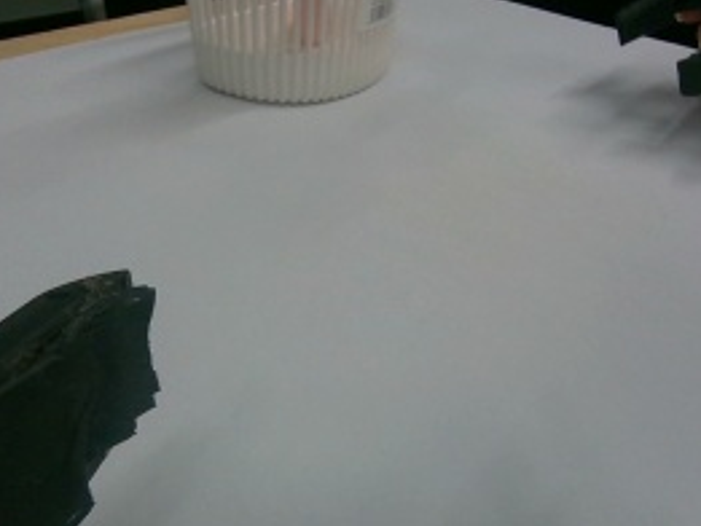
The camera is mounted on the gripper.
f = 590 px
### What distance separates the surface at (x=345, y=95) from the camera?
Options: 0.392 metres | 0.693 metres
0.392 metres

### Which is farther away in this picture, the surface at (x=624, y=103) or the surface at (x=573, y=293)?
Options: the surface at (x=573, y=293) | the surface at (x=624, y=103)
the surface at (x=624, y=103)

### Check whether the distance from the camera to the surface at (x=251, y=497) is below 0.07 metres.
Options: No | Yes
No

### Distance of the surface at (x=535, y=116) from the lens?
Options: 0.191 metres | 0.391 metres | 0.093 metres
0.391 metres

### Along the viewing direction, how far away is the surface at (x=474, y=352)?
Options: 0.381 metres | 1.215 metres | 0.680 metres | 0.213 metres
0.213 metres

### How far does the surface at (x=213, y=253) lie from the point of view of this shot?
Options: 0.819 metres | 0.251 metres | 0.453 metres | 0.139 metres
0.251 metres

